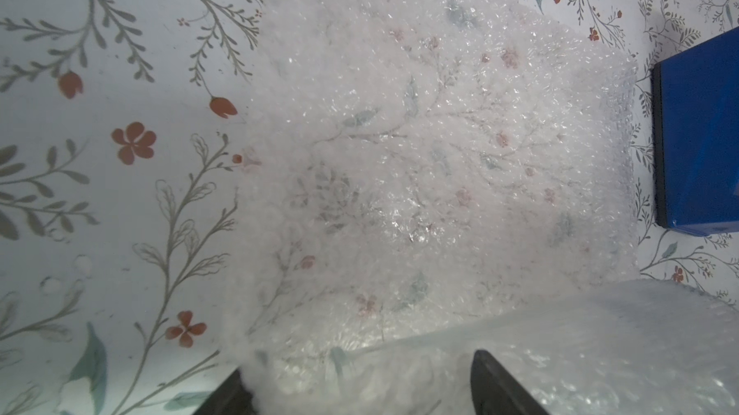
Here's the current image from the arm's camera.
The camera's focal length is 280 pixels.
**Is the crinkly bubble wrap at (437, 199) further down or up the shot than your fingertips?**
up

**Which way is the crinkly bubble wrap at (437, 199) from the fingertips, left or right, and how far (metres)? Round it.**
right 0.03

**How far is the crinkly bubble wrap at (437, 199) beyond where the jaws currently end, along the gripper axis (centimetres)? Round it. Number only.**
9

